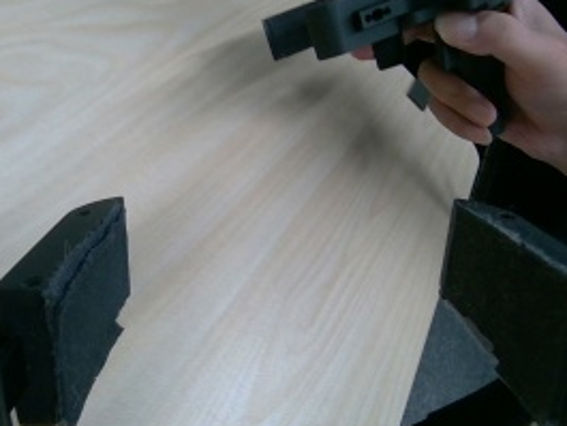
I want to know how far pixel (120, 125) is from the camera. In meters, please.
0.216 meters.
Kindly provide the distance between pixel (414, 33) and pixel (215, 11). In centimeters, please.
12.9 centimeters.
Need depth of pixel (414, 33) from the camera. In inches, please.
10.3 inches.
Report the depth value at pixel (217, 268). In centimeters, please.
21.2 centimeters.
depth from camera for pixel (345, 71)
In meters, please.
0.367 meters.
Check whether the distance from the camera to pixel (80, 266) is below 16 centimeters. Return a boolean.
True
